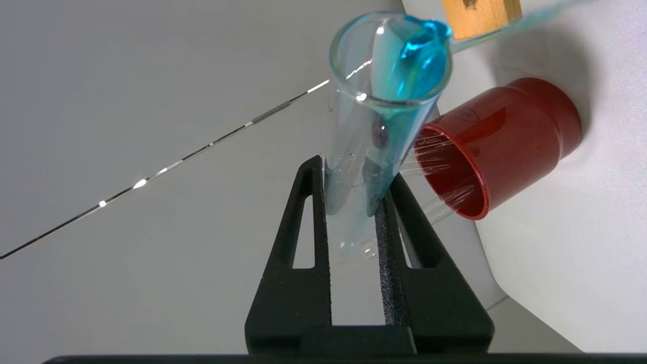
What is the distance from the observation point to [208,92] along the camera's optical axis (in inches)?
12.92

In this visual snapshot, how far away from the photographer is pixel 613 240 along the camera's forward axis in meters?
0.258

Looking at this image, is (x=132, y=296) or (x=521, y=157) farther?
(x=132, y=296)

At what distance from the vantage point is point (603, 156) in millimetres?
229

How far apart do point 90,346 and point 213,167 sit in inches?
9.90

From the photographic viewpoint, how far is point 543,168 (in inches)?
8.94

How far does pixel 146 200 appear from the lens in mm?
343

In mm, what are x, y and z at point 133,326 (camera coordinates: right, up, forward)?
(-217, -170, 375)

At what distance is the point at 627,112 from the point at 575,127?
0.029 meters

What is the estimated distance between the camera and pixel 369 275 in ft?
1.422

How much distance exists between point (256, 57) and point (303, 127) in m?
0.087

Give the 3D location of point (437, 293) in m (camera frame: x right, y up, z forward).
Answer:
(0.026, -0.026, 0.073)

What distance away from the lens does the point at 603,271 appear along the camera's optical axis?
28.6 cm

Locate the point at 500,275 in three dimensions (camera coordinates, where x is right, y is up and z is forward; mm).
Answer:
(262, -140, 472)

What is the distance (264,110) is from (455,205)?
0.210 meters

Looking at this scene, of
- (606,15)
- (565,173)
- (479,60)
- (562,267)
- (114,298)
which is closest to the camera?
(606,15)

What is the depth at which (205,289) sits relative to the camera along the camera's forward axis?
0.383 m

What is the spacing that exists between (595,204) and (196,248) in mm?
381

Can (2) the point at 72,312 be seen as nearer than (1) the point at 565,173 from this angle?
No

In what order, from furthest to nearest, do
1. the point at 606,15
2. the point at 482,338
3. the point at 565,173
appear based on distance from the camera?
the point at 565,173 → the point at 606,15 → the point at 482,338

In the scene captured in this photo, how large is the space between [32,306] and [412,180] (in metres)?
0.450

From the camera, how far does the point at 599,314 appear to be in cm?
32.0

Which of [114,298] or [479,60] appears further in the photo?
[114,298]
